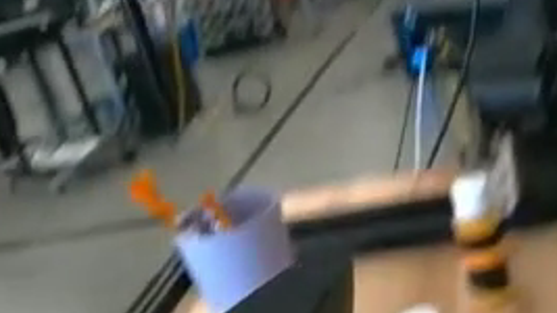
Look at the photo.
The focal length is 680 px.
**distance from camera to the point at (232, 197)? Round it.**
51 cm or so.

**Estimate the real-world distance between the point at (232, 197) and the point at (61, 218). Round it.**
339 cm

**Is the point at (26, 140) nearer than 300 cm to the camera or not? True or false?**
false

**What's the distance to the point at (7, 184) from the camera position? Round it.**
459 cm from the camera.

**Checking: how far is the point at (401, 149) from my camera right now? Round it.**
About 315 cm.

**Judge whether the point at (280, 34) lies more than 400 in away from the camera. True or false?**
false

